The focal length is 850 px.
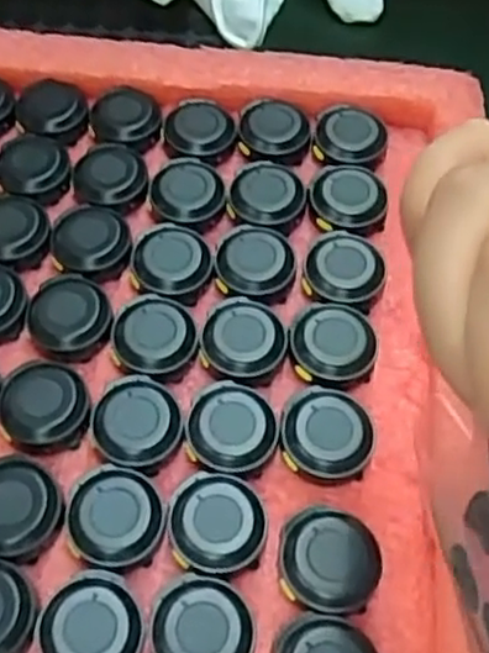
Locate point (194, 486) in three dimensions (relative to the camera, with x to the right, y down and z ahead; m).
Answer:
(-0.016, 0.049, 0.266)

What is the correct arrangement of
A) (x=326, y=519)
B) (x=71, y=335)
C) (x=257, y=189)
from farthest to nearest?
1. (x=257, y=189)
2. (x=71, y=335)
3. (x=326, y=519)

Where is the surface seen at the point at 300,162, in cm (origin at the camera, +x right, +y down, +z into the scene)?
(2.3, -6.7, 34.5)

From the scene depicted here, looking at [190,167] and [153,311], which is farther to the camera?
[190,167]

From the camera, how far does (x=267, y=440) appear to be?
0.898ft

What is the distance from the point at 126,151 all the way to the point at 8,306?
0.082 meters

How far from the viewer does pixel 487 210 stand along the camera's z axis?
0.476ft

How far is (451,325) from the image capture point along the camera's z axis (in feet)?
0.478

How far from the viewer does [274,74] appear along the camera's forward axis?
1.142ft

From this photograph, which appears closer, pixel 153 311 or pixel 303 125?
pixel 153 311

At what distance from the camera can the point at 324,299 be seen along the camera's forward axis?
0.989 ft

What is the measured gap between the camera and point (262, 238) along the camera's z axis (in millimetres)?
311

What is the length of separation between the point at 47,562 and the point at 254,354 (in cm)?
9.2

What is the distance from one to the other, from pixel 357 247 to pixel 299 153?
0.055 meters

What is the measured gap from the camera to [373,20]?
408 millimetres

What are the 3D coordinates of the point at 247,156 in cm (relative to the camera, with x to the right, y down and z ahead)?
(0.1, -6.9, 34.1)

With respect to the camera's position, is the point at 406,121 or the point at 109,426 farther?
the point at 406,121

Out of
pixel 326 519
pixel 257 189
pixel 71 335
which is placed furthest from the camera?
pixel 257 189

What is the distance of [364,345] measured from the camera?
288 mm

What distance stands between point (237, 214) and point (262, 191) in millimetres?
13

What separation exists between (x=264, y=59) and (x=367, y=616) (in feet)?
0.719

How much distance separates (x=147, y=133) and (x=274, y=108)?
0.174 ft

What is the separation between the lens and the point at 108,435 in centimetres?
27.1
